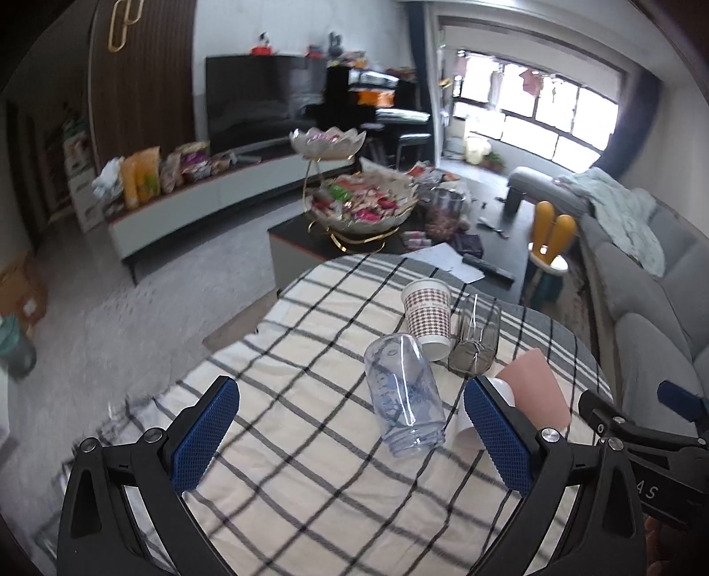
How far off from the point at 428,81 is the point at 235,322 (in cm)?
328.8

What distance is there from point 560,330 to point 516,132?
14.677 feet

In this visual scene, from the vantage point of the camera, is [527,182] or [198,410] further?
[527,182]

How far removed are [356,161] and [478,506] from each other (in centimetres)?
245.1

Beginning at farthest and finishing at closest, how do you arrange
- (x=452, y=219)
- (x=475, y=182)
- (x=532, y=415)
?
1. (x=475, y=182)
2. (x=452, y=219)
3. (x=532, y=415)

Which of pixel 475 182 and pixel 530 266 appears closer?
pixel 530 266

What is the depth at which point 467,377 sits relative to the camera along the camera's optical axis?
12.83 inches

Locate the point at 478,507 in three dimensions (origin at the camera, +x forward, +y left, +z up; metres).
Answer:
(0.199, -0.133, -0.215)

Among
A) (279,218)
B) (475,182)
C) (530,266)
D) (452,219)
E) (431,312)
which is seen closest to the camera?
(431,312)

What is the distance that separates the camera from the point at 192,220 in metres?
1.28

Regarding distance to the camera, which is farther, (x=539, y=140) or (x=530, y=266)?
(x=539, y=140)

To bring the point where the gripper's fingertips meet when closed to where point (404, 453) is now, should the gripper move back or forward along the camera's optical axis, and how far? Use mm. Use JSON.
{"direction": "forward", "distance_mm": 104}

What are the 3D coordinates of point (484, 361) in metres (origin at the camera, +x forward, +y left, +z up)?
(0.294, -0.159, -0.073)

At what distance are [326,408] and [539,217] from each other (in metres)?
1.24

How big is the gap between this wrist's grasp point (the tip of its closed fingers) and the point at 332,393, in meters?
0.19

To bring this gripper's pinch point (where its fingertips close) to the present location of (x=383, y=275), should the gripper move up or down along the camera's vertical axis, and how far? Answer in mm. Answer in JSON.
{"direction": "up", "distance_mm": 80}

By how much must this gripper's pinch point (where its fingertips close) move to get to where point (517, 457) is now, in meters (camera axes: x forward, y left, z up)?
(-0.071, -0.050, -0.012)

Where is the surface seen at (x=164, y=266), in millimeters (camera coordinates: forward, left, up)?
(1270, 1056, 199)

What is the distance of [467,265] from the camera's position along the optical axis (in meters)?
0.67

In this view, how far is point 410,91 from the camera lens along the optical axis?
99.21 inches

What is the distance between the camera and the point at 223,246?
1.43m

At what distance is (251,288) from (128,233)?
72.7 centimetres

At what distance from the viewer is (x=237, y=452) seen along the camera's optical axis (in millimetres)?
237

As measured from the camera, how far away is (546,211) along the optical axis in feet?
3.09

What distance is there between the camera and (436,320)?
0.32 meters

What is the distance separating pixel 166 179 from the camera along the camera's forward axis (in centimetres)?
107.8

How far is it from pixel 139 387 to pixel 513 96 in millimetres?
5123
